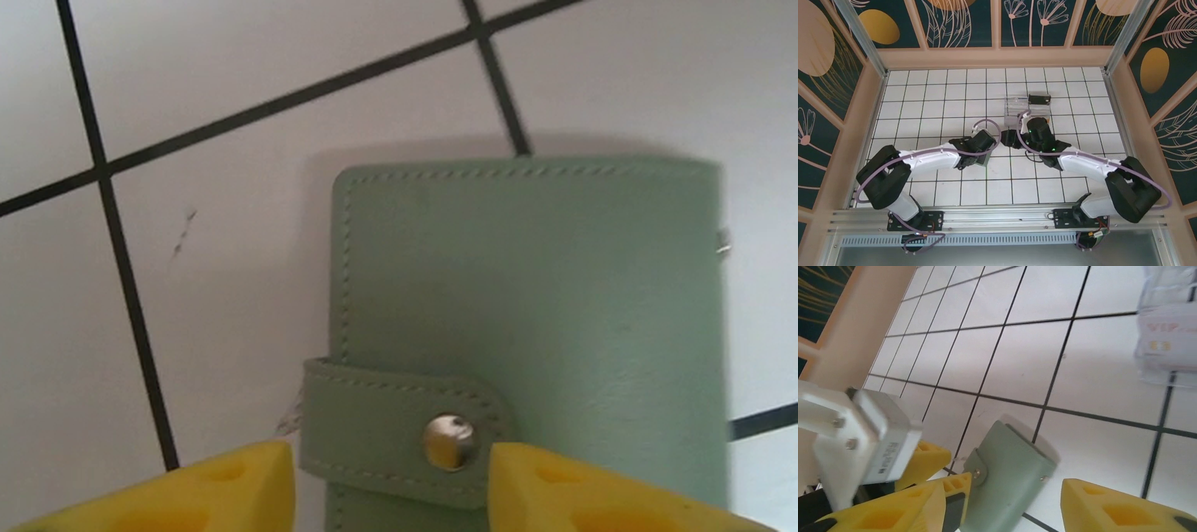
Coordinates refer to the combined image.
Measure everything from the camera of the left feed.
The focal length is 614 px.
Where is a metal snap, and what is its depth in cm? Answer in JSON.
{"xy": [448, 440], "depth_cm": 10.9}
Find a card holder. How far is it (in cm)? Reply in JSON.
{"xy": [540, 291], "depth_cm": 11.6}
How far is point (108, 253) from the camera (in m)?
0.151
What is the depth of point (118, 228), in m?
0.152
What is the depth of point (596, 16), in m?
0.137
